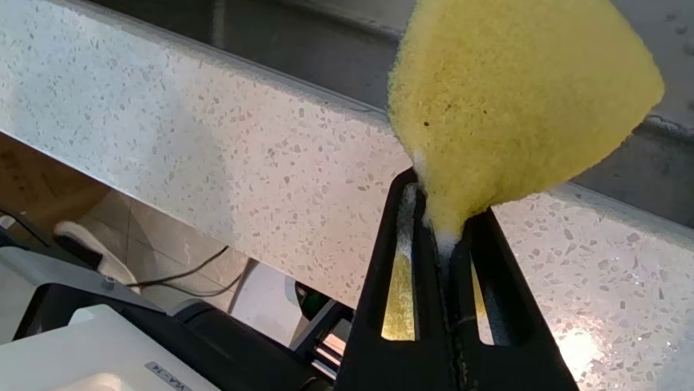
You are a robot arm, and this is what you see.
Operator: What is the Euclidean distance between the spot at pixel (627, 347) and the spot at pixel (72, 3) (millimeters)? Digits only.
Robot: 344
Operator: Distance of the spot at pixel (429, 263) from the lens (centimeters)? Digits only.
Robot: 11.1
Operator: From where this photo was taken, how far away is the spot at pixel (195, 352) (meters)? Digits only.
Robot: 0.419
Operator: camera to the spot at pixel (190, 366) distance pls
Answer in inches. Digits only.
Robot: 16.1
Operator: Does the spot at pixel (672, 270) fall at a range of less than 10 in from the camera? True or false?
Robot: true
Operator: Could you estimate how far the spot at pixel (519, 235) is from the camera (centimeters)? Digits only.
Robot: 22.6
